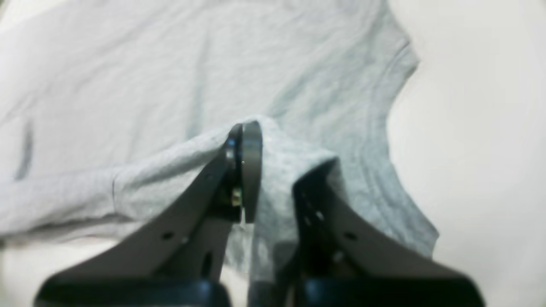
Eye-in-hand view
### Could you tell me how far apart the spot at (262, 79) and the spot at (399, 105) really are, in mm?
141 mm

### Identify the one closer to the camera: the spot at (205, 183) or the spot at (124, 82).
the spot at (205, 183)

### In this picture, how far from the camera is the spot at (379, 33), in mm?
241 mm

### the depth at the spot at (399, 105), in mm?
220 mm

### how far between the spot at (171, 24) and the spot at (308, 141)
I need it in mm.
245 mm

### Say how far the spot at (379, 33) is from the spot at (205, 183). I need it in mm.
248 mm

